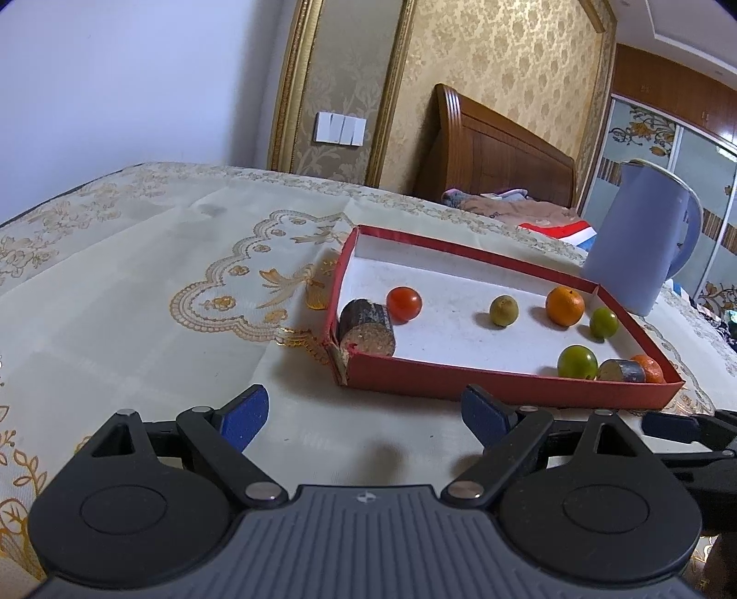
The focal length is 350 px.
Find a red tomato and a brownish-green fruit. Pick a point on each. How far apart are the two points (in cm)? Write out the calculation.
Red tomato: pixel (403, 300), depth ≈ 25.8 cm
Brownish-green fruit: pixel (505, 310), depth ≈ 28.0 cm
Gap in the image plane ≈ 9.2 cm
Depth gap = 28.0 − 25.8 = 2.2 cm
Total distance = √(gap in the image plane² + depth gap²) = √(9.2² + 2.2²) = 9.5 cm
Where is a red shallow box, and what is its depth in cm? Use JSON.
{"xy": [451, 348], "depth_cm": 25.0}
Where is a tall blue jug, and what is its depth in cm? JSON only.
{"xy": [635, 252], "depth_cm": 39.9}
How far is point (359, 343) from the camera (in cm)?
19.8
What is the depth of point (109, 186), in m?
0.437
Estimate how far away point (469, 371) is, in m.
0.179
